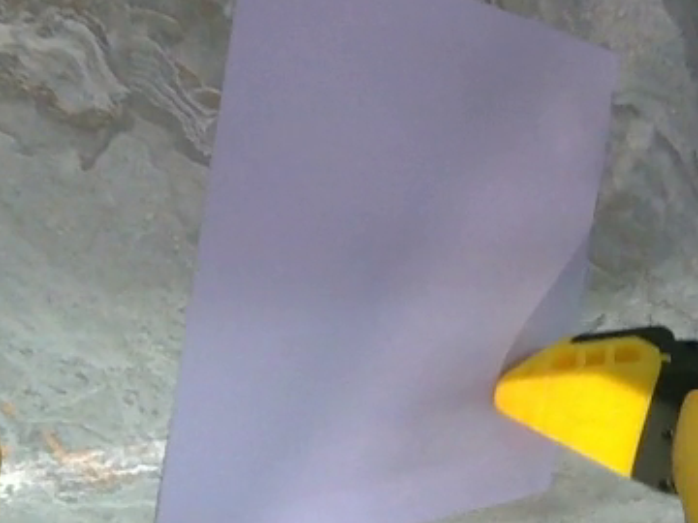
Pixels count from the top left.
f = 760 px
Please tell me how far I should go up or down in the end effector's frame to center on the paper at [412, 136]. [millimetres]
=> 37 mm down
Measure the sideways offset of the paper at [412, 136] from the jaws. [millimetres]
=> 29 mm to the right
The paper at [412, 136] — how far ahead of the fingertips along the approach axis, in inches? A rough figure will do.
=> 7 in
